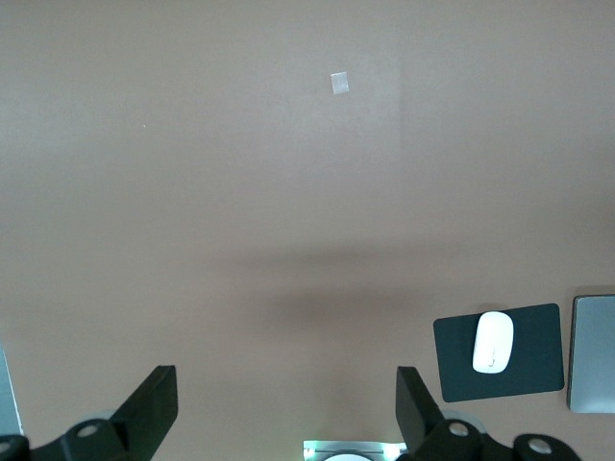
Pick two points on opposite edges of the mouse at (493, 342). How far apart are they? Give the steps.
Physical span ≈ 6.4 cm
Opposite edges: (474, 340), (512, 345)
Apparent span = √((512 - 474)² + (345 - 340)²) = 38 px
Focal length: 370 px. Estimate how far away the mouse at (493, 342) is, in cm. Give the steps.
Distance = focal length × physical span / apparent span = 370 × 6.4 / 38 = 62.3 cm
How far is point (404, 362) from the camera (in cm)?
65.8
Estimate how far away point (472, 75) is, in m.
0.56
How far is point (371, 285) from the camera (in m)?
0.64
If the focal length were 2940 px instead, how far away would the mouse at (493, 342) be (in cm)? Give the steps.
Distance = focal length × physical span / apparent span = 2940 × 6.4 / 38 = 495.2 cm
